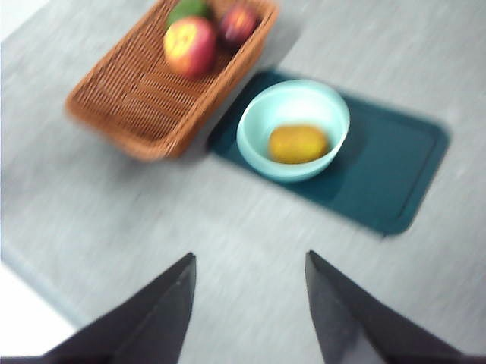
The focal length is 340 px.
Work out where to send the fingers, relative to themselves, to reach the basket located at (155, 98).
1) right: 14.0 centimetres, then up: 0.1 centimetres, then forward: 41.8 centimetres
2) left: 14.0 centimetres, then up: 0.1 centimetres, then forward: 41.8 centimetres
2
